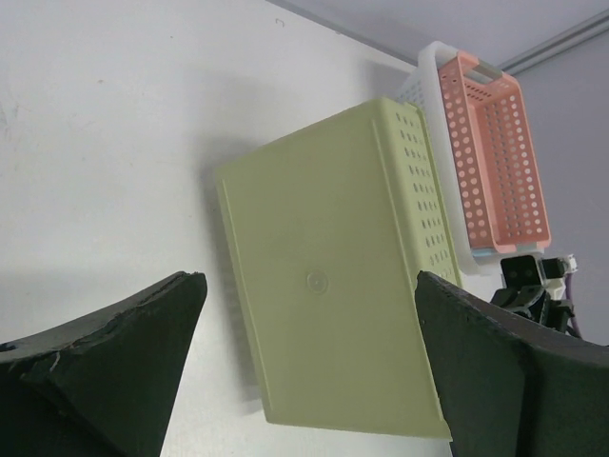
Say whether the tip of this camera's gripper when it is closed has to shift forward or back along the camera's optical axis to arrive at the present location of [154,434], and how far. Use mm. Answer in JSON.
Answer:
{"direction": "back", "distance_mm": 41}

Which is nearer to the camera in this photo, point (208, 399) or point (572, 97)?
point (208, 399)

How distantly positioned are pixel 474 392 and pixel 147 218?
34.6 cm

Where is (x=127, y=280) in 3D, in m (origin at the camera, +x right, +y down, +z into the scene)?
(-0.168, 0.045, 0.350)

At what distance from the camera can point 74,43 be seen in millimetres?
359

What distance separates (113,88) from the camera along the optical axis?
37.3 centimetres

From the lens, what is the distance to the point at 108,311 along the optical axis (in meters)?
0.10

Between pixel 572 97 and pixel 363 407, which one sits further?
pixel 572 97

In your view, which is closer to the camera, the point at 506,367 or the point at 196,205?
the point at 506,367

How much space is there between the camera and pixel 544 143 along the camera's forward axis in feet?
2.49

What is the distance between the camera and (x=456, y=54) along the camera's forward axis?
1.756 feet

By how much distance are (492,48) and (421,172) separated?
0.60m

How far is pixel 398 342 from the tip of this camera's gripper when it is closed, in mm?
161

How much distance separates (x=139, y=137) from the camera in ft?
1.25

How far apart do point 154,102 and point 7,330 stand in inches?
9.91

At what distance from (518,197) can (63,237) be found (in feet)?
2.22

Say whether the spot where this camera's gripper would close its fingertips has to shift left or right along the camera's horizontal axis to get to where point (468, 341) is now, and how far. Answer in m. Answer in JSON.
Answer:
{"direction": "right", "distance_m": 0.043}

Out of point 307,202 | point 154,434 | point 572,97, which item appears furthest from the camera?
point 572,97

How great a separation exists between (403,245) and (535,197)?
0.48m

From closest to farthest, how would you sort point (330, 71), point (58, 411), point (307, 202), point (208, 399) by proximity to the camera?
point (58, 411), point (307, 202), point (208, 399), point (330, 71)

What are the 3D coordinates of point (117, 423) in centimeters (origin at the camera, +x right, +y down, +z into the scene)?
(-4.5, 4.6, 8.8)

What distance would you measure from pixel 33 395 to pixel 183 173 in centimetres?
36.2

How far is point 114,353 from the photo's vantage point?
87mm

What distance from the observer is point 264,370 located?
0.35 m

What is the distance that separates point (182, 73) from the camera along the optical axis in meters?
0.42

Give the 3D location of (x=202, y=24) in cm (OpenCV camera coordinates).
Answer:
(-12.4, -25.2, 44.8)

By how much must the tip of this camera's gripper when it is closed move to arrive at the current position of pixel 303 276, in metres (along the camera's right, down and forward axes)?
(-0.002, 0.020, 0.176)
